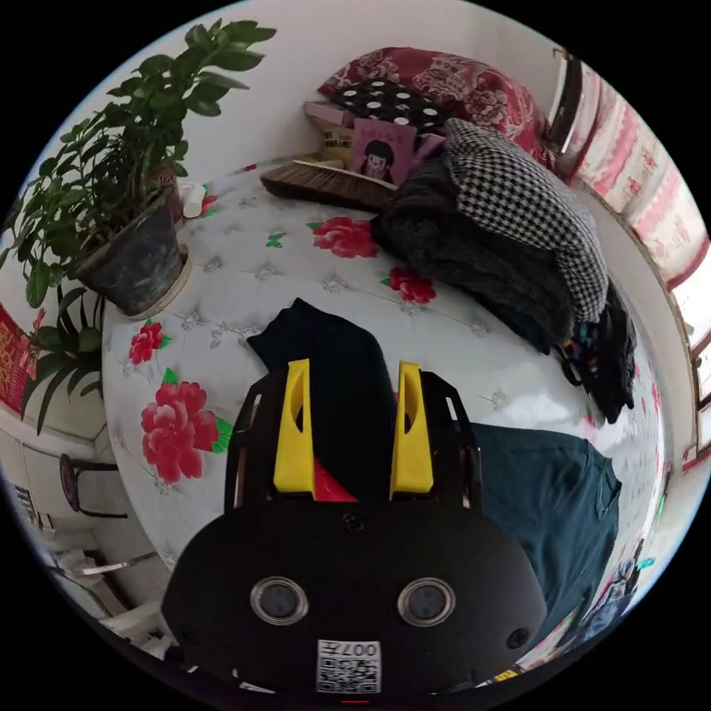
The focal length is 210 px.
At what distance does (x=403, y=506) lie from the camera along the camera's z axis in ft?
0.161

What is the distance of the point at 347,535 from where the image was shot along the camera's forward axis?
1.66 inches

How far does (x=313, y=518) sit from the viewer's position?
46 millimetres
